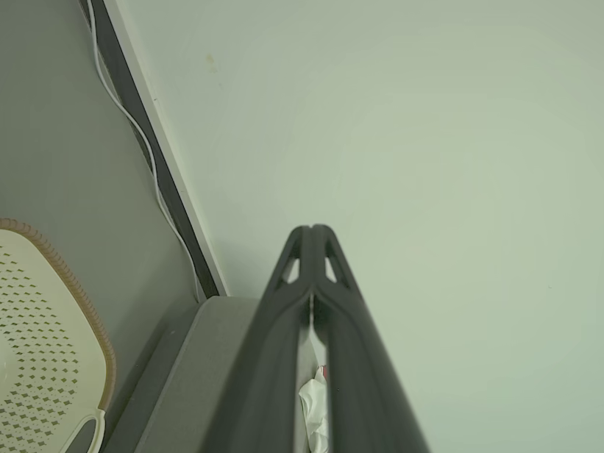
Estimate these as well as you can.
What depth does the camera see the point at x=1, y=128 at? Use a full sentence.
From the lens, the point at x=1, y=128 is about 16.4 in away.
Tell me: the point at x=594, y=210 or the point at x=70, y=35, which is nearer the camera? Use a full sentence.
Of the point at x=594, y=210 and the point at x=70, y=35, the shallower in depth is the point at x=70, y=35.
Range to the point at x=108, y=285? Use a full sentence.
The point at x=108, y=285 appears at a camera distance of 23.3 in.
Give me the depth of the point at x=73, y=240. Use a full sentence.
The distance between the lens and the point at x=73, y=240 is 20.7 in.
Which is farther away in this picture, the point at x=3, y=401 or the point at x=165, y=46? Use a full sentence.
Given the point at x=3, y=401 and the point at x=165, y=46, the farther one from the lens is the point at x=165, y=46.
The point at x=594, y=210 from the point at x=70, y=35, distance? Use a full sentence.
Between the point at x=594, y=210 and the point at x=70, y=35, the distance is 33.8 in.
